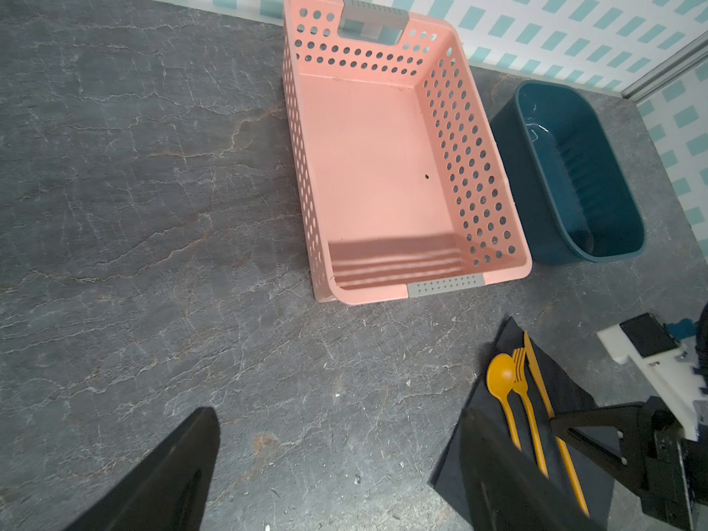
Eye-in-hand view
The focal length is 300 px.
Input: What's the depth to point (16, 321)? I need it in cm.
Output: approx. 21.1 centimetres
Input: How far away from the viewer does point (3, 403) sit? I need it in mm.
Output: approx. 199 millimetres
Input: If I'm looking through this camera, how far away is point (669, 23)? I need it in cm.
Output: approx. 54.1 centimetres
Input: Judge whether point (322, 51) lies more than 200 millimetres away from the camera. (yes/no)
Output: yes
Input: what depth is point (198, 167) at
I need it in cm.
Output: approx. 28.9 centimetres
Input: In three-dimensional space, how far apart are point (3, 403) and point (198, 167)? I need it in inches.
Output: approx. 8.9 inches
